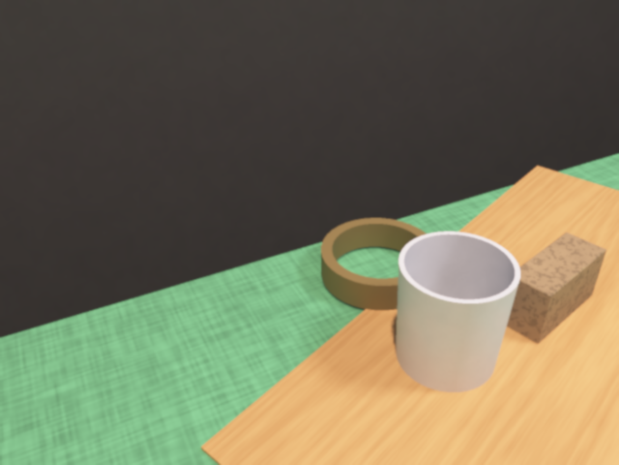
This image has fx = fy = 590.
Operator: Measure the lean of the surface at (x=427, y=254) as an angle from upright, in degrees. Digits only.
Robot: 2
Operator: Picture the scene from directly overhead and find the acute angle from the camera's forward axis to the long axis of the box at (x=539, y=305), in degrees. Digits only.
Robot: 49
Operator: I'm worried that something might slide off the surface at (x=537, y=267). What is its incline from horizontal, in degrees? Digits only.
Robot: 0
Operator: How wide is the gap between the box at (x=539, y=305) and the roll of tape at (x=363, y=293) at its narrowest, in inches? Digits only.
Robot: 2.2
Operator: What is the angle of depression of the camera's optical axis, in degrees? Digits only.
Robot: 34
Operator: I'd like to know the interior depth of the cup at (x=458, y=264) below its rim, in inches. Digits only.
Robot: 2.9
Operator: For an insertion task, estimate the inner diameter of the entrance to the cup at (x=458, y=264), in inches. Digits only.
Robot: 2.7
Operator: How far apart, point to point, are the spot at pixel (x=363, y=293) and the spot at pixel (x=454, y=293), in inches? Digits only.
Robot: 2.6
